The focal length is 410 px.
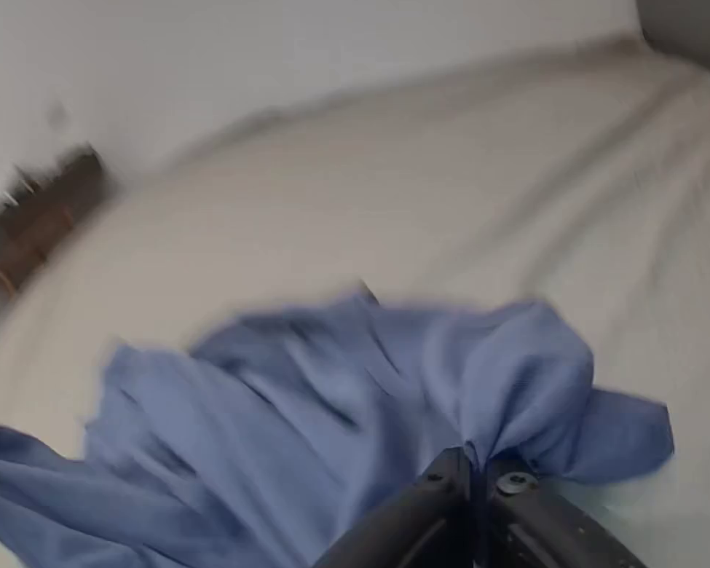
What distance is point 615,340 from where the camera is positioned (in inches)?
9.52

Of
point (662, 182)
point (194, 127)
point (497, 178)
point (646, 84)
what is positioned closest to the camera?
point (662, 182)

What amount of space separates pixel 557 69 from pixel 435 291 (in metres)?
0.973

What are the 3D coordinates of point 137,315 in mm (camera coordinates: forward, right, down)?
(637, -362, 51)

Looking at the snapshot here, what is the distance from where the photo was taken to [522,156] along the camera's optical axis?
541 mm

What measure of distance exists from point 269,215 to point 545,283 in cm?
54.0

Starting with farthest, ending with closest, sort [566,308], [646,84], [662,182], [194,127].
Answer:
[194,127]
[646,84]
[662,182]
[566,308]

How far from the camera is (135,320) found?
2.064 feet

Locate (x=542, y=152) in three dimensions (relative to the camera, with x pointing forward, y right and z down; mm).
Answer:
(532, 261, -193)

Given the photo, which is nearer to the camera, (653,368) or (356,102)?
(653,368)

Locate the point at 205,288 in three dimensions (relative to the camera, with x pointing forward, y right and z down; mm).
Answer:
(601, -223, 6)

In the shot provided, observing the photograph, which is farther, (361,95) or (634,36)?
(361,95)

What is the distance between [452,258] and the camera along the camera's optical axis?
407 mm

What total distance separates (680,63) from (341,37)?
1.026 m

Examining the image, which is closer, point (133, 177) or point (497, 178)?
point (497, 178)

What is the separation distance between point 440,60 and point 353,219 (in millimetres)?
879

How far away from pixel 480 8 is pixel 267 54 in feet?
2.401

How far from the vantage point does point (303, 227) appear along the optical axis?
629 millimetres

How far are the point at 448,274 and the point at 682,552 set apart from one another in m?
0.304

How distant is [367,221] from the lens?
55.8 centimetres

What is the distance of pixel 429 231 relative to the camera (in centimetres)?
46.8

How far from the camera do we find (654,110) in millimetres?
526

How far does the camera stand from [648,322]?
238mm
